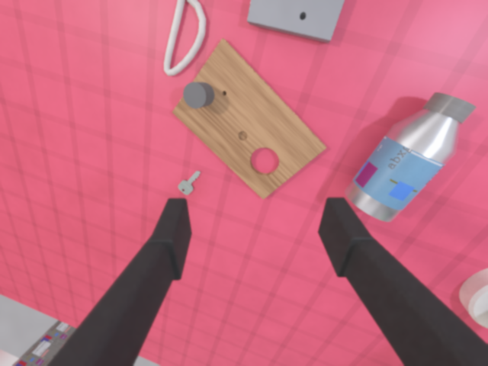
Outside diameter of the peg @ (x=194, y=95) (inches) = 1.0
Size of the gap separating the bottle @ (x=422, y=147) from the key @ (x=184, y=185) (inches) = 6.7
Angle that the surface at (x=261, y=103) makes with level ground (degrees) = 0
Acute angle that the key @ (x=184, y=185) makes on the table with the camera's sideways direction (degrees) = 48
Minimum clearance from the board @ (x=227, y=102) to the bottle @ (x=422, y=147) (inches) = 1.5
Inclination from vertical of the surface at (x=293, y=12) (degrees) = 90
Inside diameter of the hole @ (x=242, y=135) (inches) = 0.4
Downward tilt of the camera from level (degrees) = 62
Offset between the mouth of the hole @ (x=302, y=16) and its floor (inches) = 0.3
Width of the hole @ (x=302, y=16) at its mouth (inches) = 0.2
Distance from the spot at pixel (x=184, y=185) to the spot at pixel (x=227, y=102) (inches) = 5.0
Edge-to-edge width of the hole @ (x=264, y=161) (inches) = 1.3
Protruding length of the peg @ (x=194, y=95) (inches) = 0.9
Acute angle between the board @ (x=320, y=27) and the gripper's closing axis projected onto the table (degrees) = 13
